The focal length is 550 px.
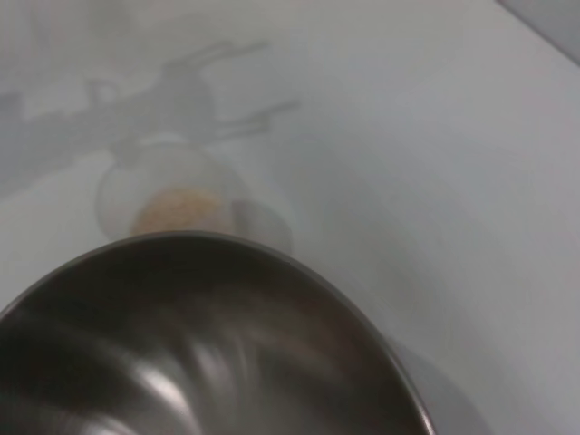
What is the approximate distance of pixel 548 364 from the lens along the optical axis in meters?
0.311

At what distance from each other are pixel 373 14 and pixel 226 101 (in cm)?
15.0

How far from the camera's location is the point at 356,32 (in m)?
0.453

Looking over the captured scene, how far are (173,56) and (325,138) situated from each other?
5.89 inches

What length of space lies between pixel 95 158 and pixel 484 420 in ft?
1.006

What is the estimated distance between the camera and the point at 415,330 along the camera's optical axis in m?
0.324

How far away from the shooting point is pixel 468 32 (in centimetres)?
44.7

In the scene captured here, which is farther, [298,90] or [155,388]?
[298,90]

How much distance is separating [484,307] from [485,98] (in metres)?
0.167

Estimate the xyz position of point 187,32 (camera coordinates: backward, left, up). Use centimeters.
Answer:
(-46.2, 9.1, 15.6)

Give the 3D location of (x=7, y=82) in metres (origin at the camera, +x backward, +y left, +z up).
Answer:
(-0.442, 0.230, 0.109)

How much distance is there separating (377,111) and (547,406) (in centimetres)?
22.6

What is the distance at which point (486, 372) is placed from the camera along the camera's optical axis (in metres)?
0.310

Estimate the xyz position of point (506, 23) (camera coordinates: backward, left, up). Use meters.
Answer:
(-0.450, -0.170, 0.159)

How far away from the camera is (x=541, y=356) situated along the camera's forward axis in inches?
12.33

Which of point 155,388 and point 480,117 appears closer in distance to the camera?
point 155,388

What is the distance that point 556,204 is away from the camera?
1.189 ft

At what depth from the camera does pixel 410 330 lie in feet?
1.062

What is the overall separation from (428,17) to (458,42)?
0.036 meters

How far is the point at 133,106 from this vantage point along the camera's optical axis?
423 millimetres

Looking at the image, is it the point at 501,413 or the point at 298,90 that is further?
the point at 298,90
